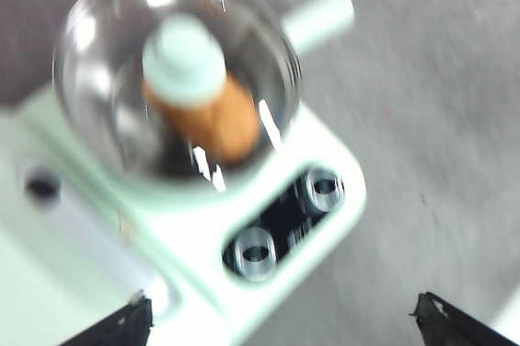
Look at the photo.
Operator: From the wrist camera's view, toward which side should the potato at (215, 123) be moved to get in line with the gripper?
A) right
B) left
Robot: A) right
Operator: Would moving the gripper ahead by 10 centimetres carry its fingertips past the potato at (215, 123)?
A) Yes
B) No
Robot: B) No
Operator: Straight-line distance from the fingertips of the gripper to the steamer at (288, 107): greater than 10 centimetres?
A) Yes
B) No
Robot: A) Yes
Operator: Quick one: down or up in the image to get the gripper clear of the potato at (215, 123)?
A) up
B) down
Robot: B) down
